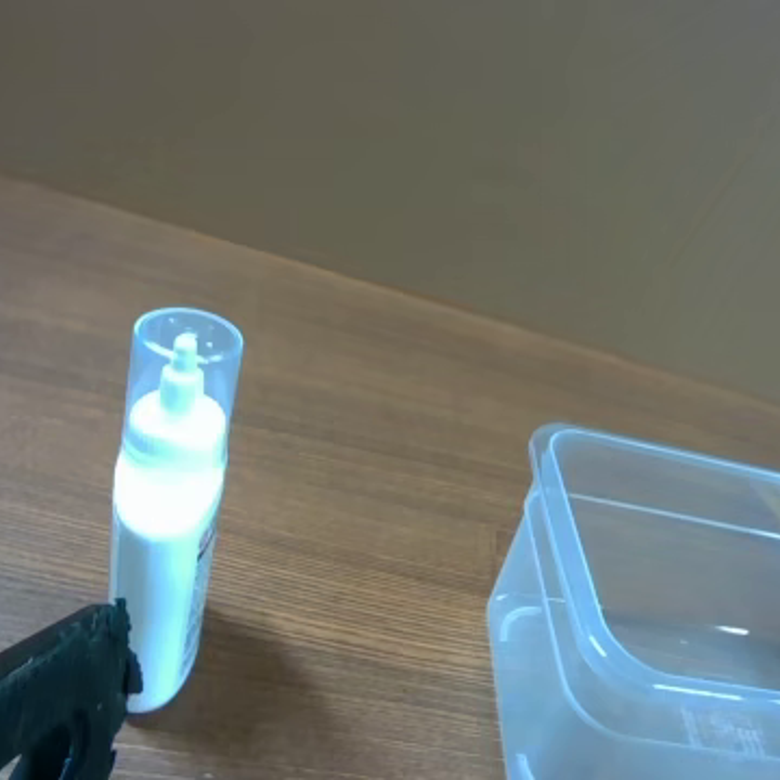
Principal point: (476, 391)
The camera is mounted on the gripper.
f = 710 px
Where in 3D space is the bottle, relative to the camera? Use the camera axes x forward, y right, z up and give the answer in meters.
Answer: (0.198, -0.082, 0.012)
